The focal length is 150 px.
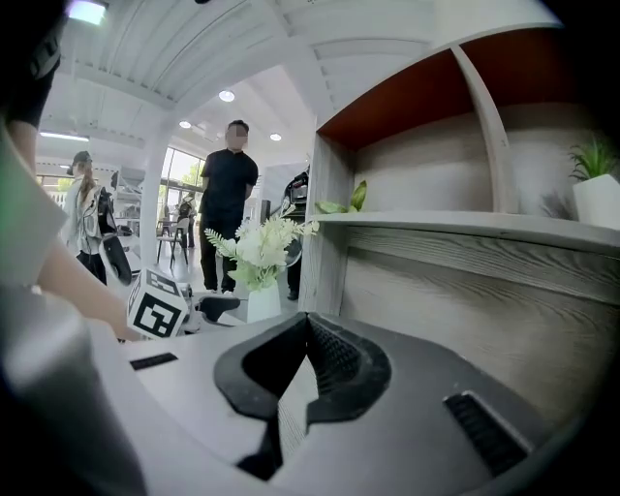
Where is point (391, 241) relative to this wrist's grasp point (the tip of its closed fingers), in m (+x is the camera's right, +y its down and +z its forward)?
(0.167, -0.060, 0.161)

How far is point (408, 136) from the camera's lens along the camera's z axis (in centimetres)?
22.8

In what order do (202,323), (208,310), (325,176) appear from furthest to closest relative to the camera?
(325,176), (208,310), (202,323)

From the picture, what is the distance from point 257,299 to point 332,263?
0.200 m

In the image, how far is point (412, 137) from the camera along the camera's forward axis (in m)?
0.221

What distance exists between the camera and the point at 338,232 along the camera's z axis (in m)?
0.360

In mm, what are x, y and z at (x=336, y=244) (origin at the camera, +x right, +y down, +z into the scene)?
(65, -1, 363)

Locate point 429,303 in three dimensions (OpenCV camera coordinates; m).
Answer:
(0.209, 0.103, 0.205)

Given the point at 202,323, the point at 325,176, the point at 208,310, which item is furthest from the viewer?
the point at 325,176

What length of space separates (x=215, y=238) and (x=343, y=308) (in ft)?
1.204

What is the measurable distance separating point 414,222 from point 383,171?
0.227 m

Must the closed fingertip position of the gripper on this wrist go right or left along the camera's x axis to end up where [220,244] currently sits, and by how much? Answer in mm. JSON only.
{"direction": "left", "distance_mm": 160}

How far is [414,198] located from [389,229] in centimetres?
7.7

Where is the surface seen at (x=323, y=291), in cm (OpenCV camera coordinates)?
(3.2, 11.8, 36.6)

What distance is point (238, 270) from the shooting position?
239 mm

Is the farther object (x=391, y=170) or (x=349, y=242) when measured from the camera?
(x=349, y=242)

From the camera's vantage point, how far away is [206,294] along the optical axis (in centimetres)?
24.5

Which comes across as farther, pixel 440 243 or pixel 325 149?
pixel 325 149

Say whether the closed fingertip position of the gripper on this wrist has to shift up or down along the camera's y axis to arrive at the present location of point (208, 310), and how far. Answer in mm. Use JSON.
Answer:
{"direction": "down", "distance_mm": 74}

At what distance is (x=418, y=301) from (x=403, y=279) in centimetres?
5.0

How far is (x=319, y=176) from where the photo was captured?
31.5 centimetres

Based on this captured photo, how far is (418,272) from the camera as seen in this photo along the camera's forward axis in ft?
0.745

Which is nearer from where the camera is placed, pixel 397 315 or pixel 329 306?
pixel 397 315

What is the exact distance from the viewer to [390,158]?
0.272m

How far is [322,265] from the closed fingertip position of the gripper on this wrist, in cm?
24.8

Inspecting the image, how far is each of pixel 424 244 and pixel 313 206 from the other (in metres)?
0.230

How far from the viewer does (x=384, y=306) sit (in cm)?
28.8
